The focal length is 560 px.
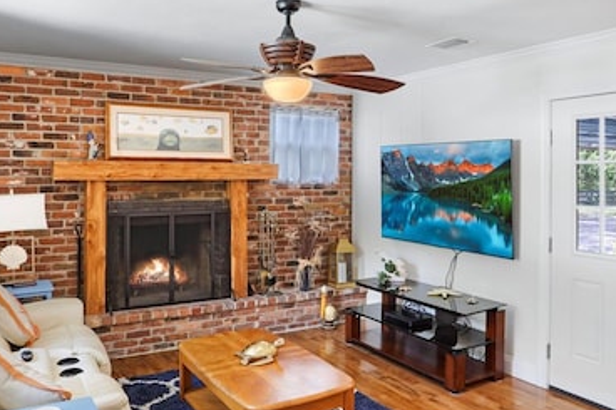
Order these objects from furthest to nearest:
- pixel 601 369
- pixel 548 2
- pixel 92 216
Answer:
1. pixel 92 216
2. pixel 601 369
3. pixel 548 2

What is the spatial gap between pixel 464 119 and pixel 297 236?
1.96 meters

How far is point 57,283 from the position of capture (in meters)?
4.43

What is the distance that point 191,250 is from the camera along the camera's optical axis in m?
4.87

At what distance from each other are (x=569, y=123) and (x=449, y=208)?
1156mm

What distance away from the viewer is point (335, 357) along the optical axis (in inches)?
175

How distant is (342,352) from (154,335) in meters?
1.50

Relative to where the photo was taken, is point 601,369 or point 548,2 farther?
point 601,369

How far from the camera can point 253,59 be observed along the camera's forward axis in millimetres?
4262

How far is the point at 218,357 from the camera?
331 centimetres

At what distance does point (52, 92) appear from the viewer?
4322 mm

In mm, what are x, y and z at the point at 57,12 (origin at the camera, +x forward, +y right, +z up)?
(3024, -1376, 1060)

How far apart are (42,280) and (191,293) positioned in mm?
1178

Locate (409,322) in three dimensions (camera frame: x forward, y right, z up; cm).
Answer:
(426, 75, -87)

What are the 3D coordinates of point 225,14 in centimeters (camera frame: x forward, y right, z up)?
(305, -46, 106)

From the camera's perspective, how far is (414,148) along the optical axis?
4.81m

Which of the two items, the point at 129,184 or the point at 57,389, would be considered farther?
the point at 129,184

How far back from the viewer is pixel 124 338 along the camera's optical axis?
14.5ft

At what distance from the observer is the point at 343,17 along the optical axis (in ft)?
10.1

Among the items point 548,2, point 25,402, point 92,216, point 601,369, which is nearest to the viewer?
point 25,402

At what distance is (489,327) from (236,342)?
1.79 m

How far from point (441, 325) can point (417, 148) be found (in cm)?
153

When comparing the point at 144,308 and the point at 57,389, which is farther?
the point at 144,308
